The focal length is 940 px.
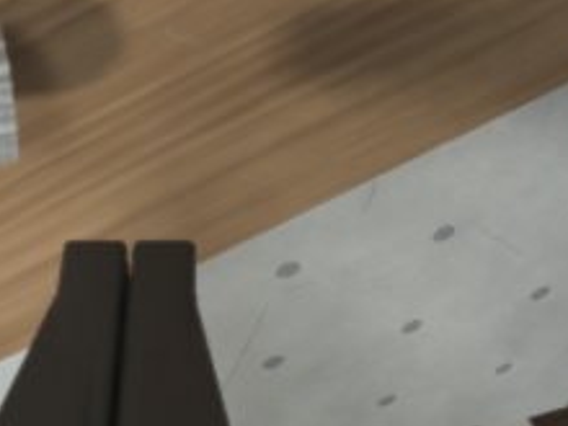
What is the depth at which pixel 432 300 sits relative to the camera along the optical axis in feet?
0.78

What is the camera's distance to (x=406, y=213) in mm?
204

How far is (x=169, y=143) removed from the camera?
0.16 m

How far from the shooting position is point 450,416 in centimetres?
29.8

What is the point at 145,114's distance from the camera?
0.15 metres

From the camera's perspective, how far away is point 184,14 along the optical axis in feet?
0.45
